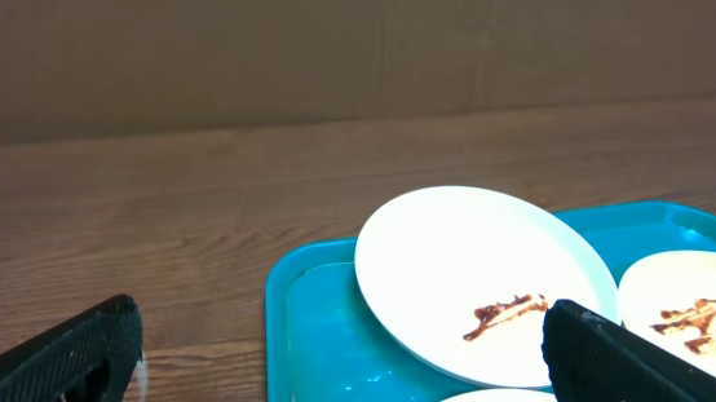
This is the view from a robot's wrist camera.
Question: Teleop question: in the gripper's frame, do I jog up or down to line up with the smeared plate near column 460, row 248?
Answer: Move the gripper down.

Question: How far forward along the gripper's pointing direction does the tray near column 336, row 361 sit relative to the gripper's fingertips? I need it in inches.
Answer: Roughly 4.7 inches.

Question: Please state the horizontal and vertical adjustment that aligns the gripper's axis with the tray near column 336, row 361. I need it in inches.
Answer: You'd move 0.1 inches to the left and 6.2 inches down.

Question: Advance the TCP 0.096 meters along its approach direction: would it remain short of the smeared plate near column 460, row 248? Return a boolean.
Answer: True

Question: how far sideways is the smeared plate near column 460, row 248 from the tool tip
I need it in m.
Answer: 0.099 meters to the right or so.

